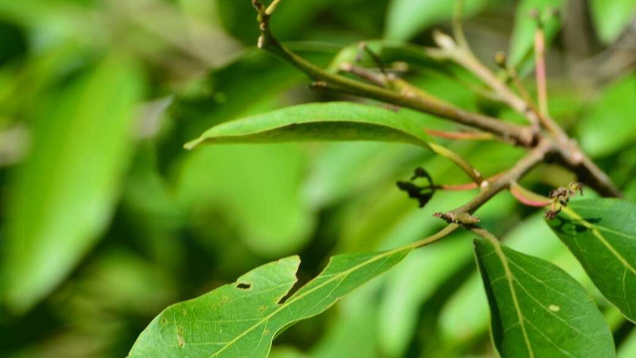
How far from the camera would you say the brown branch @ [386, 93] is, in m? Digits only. 0.31
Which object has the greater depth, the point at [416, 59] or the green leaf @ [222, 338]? point at [416, 59]
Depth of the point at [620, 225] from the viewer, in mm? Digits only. 290
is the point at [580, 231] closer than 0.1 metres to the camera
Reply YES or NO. NO
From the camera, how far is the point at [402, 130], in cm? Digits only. 29
